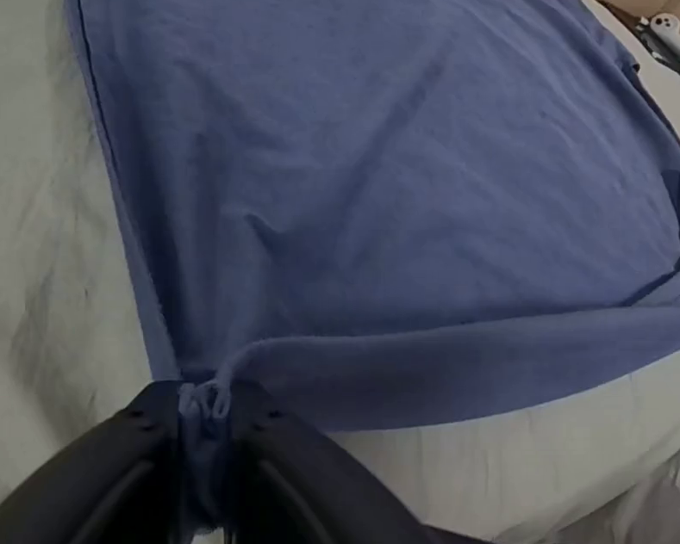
Q1. does the point at (21, 163) sit closer to the lens than the point at (55, 34) does
[A] No [B] Yes
A1. [B]

Q2. Does the point at (154, 20) or the point at (237, 5) sit farther from the camera?
[A] the point at (237, 5) [B] the point at (154, 20)
A2. [A]

Q3. From this vantage point, how far off is the point at (221, 16)?
[A] 1.185 meters [B] 0.539 meters [C] 2.602 meters [D] 0.246 meters
A3. [D]

